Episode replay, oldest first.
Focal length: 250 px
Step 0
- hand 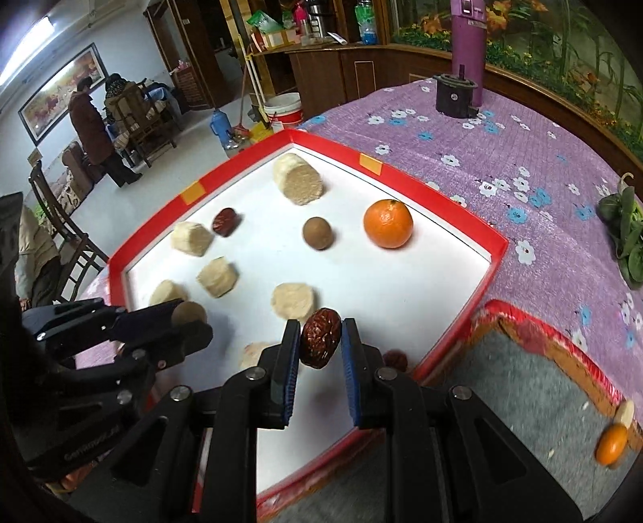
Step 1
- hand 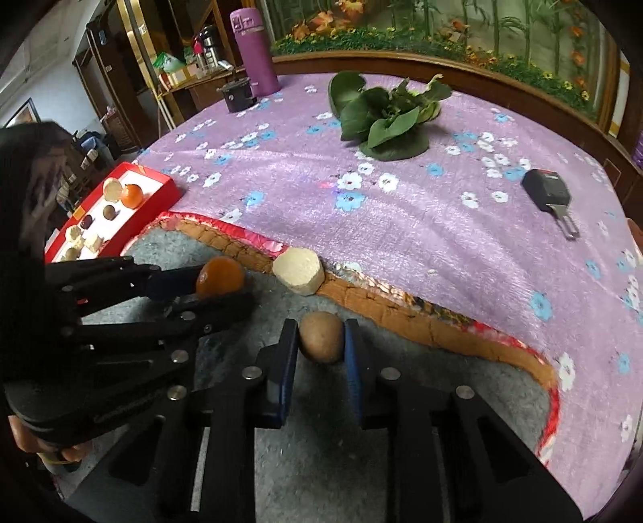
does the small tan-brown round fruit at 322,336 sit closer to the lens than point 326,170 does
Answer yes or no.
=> yes
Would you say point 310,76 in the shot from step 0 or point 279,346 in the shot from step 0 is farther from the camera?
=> point 310,76 in the shot from step 0
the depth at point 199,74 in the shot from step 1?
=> 114.8 centimeters
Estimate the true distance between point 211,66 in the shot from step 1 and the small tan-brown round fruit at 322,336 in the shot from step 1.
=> 186.0 centimeters
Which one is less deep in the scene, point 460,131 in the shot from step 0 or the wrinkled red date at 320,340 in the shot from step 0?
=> the wrinkled red date at 320,340 in the shot from step 0
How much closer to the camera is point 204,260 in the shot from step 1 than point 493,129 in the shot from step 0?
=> 8.1 centimeters
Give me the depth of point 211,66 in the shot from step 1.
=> 114.4 centimeters
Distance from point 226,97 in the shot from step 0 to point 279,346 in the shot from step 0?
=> 393.4 centimeters
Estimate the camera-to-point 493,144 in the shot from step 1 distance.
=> 23.0 centimeters
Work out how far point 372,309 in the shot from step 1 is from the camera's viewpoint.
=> 13.5 centimeters
